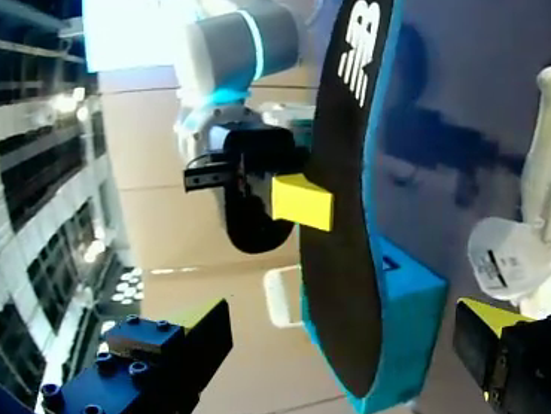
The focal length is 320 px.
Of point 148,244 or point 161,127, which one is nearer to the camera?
point 161,127

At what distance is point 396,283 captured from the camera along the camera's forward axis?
1.510 ft

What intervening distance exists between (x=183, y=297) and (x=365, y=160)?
2.752 metres

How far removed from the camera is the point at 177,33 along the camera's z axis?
1.087 ft

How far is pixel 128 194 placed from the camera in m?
2.337

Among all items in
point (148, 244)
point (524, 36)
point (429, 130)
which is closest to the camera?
point (524, 36)

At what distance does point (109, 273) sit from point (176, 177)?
5924mm

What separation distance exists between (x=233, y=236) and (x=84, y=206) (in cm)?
766.5

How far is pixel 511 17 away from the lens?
0.256 meters

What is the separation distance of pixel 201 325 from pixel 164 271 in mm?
2929

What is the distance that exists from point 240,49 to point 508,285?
0.370 m

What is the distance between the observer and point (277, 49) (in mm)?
364

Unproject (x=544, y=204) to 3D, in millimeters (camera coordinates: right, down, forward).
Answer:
(223, 2, 194)

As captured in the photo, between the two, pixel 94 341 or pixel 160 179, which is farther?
pixel 94 341

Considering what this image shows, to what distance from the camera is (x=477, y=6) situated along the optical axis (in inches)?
12.04

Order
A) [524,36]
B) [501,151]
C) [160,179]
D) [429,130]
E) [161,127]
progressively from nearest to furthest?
[524,36] → [501,151] → [429,130] → [161,127] → [160,179]

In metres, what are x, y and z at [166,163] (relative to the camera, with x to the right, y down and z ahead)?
(-0.837, -0.312, 2.269)

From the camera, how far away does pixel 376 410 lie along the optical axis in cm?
50.5

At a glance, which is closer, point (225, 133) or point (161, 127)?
point (225, 133)

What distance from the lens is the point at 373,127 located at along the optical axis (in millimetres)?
126

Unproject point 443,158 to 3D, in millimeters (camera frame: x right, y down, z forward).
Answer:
(258, -74, 436)

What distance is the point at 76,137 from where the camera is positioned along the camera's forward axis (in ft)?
18.568

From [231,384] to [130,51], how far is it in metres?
2.145
